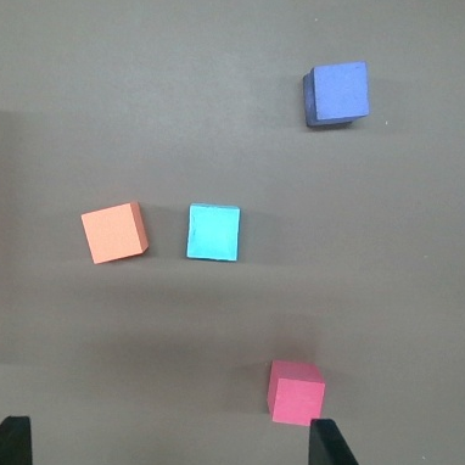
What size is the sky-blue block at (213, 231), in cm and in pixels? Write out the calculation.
Real size ≈ 6.4 cm
Edges: (211, 260), (215, 205)
Size in pixels = √((215 - 211)² + (260 - 205)²) = 55 px
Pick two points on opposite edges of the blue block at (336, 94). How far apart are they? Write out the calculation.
Real size ≈ 6.3 cm
Edges: (334, 65), (338, 123)
Size in pixels = √((338 - 334)² + (123 - 65)²) = 58 px
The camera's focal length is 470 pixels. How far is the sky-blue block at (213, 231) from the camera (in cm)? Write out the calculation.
Distance = focal length × real size / size in pixels = 470 × 6.4 / 55 = 54.7 cm
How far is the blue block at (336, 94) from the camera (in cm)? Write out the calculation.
Distance = focal length × real size / size in pixels = 470 × 6.3 / 58 = 51.1 cm
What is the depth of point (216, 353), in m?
0.64
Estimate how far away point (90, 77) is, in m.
0.58
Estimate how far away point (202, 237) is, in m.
0.55
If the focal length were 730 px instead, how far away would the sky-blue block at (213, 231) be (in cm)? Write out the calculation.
Distance = focal length × real size / size in pixels = 730 × 6.4 / 55 = 84.9 cm
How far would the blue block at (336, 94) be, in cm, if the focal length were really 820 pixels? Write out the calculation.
Distance = focal length × real size / size in pixels = 820 × 6.3 / 58 = 89.1 cm
